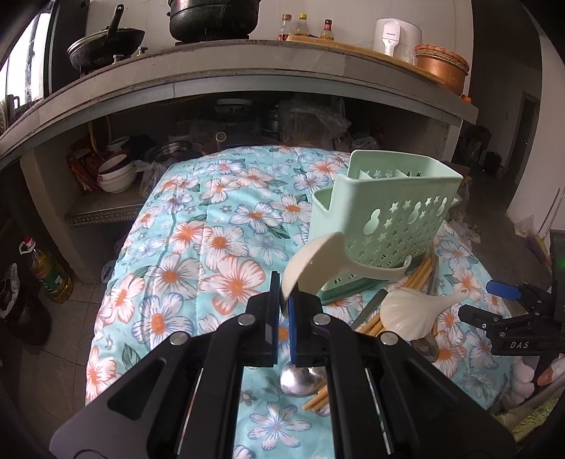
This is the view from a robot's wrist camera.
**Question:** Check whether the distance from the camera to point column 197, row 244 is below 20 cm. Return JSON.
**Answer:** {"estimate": false}

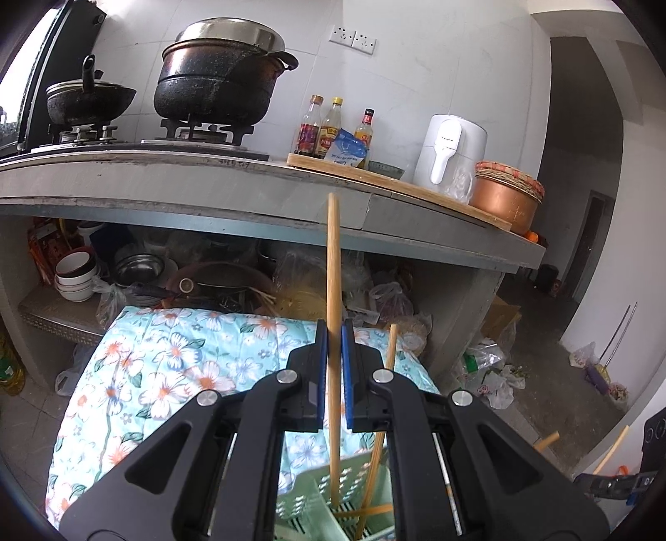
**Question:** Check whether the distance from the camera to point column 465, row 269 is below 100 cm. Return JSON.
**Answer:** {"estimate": true}

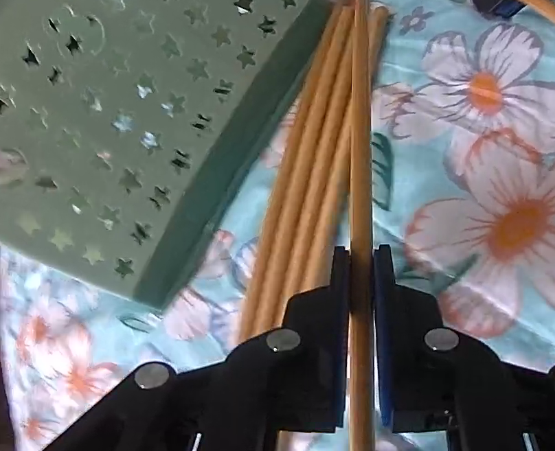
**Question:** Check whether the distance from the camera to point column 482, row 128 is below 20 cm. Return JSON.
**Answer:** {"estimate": true}

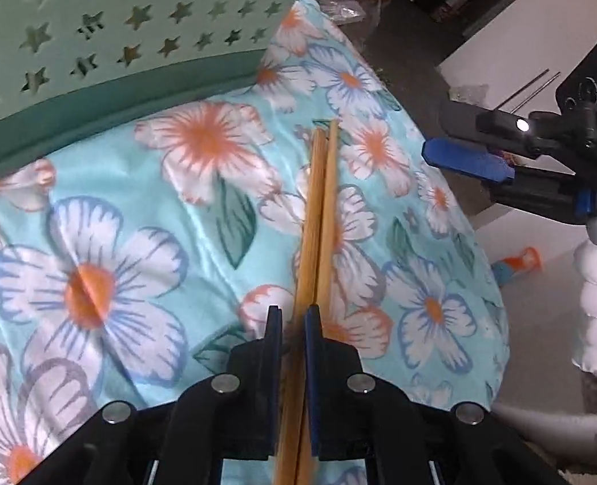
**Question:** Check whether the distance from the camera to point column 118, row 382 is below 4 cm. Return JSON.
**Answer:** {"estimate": false}

